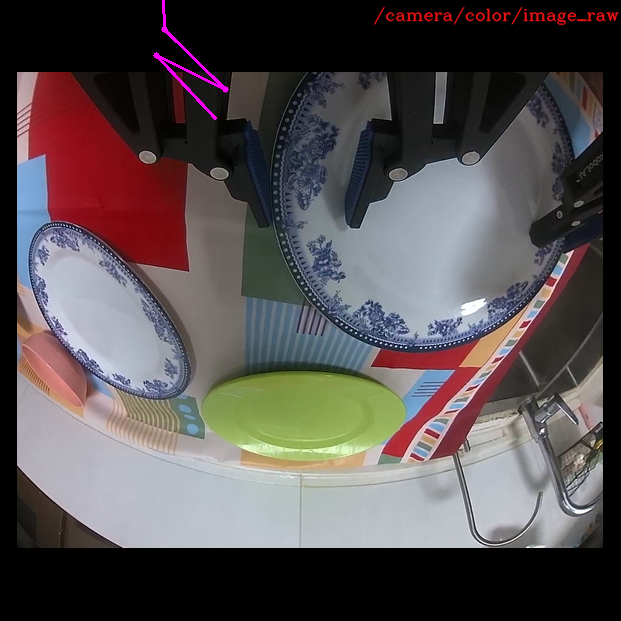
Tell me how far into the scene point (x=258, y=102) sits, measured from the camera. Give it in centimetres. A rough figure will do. ~9cm
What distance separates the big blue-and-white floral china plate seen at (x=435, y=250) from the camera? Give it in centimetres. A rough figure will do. ~13cm
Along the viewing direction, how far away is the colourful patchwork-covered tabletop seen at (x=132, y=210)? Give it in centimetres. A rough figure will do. ~12cm
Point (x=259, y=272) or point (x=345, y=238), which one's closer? Point (x=345, y=238)
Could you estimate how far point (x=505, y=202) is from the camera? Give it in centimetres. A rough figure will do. ~11cm
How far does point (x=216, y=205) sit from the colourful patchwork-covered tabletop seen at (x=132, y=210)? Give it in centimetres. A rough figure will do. ~6cm
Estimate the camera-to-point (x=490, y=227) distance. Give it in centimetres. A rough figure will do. ~12cm
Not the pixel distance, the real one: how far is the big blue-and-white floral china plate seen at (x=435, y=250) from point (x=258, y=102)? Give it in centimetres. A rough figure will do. ~13cm
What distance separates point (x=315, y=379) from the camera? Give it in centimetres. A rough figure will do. ~19cm
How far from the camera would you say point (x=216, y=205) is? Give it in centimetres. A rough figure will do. ~12cm
